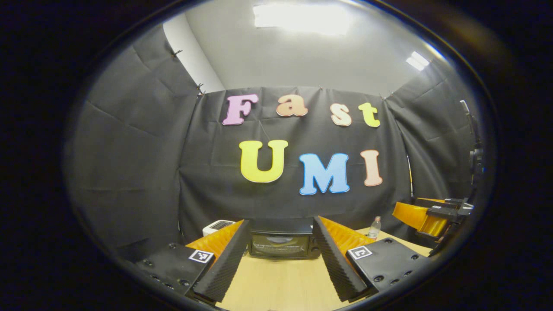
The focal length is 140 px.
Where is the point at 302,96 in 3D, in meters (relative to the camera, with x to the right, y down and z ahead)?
(0.231, -0.638, 1.124)

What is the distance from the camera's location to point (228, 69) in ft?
6.766

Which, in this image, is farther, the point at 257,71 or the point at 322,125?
the point at 257,71

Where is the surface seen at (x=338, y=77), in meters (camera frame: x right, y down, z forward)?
(1.140, -1.713, 1.988)

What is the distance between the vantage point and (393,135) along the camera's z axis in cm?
87.6

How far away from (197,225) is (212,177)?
0.469m

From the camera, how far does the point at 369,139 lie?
0.962m

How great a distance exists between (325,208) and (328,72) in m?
2.513

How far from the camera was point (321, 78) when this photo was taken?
6.991ft

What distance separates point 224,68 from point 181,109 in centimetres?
189.2

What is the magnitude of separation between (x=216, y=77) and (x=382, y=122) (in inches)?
113.01

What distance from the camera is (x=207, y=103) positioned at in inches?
43.58

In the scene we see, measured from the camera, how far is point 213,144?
1005mm

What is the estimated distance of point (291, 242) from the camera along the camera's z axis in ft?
1.724

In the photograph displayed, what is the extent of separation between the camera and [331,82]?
2148 mm

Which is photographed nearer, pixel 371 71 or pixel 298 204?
pixel 298 204

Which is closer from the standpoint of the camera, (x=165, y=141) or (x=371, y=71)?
(x=165, y=141)
